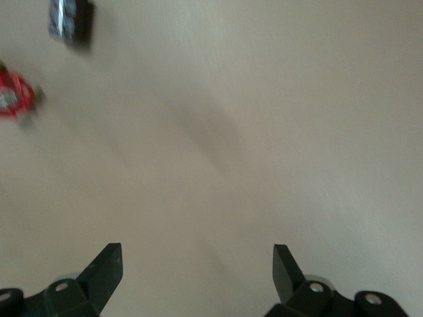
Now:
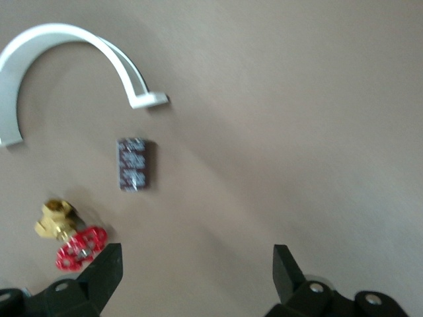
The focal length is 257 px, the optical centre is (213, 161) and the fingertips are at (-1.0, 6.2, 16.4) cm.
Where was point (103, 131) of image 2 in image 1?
out of view
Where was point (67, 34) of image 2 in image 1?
out of view
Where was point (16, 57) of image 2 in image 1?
out of view
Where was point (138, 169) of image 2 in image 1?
[68, 13]
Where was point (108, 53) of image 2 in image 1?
out of view
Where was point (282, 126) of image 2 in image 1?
out of view
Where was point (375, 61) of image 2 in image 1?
out of view
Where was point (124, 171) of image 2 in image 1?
[52, 7]
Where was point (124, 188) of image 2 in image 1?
[51, 29]
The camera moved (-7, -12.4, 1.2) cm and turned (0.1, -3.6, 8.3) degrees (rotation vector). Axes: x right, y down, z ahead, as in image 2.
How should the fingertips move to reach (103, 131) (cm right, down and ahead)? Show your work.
Same point in image 1: out of view, so can't triangulate
Depth ≈ 26.0 cm
Right of the camera = (x - centre x) * depth / focal length = (103 - 213) * 26.0 / 257 = -11.1 cm
Down from the camera = (y - centre y) * depth / focal length = (131 - 161) * 26.0 / 257 = -3.0 cm
From the fingertips = (right, down, depth) - fingertips = (-11.1, -3.0, 26.0) - (-1.0, 6.2, 16.4) = (-10.1, -9.2, 9.6) cm
Between the fingers? no
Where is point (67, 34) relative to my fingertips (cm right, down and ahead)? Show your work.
Same point in image 1: out of view, so can't triangulate
Depth ≈ 23.0 cm
Right of the camera ≈ -13.2 cm
Down from the camera ≈ -11.6 cm
From the fingertips = (right, down, depth) - fingertips = (-13.2, -11.6, 23.0) - (-1.0, 6.2, 16.4) = (-12.2, -17.8, 6.6) cm
Between the fingers? no
